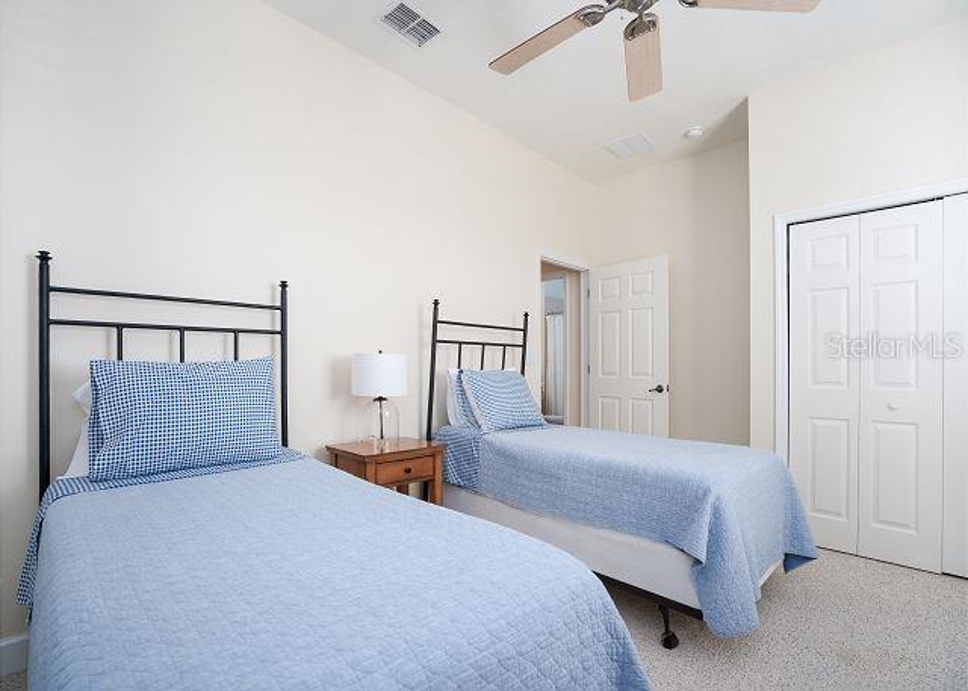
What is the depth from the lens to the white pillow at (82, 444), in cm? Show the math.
Edges: (86, 381), (75, 477)
Real span parallel to the image plane ≈ 34.6 cm
Span in the image = √((86 - 75)² + (477 - 381)²) = 97 px
Focal length ≈ 480 px
Distance = focal length · real span / span in the image = 480 · 34.6 / 97 = 171.2 cm
